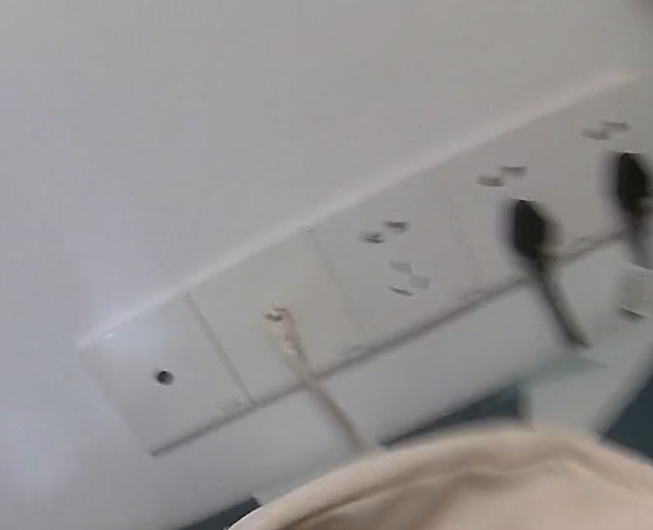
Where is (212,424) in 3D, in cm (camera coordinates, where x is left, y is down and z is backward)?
(7.9, 11.1, -41.6)

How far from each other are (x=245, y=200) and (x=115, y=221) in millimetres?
83

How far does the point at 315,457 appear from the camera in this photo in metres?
0.36

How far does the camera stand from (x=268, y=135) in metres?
0.37

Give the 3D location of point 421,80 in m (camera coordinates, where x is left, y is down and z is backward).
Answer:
(-0.061, -0.116, -0.369)

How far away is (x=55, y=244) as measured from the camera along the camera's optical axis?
376mm

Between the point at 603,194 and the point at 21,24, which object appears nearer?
the point at 21,24

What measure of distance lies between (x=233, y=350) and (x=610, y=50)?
1.088ft

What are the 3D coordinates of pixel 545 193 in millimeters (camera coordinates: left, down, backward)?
(-145, -52, -391)

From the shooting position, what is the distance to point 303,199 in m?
0.38

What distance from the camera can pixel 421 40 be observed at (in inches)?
14.34

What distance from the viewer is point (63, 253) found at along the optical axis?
378 millimetres

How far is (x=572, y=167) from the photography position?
1.270 ft

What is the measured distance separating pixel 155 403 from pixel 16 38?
0.878ft

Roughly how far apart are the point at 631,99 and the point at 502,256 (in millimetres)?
148

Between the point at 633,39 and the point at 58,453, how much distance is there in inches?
20.23

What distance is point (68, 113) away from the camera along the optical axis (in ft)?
1.17

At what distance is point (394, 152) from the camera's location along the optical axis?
37.8cm

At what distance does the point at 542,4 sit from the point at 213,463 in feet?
1.26
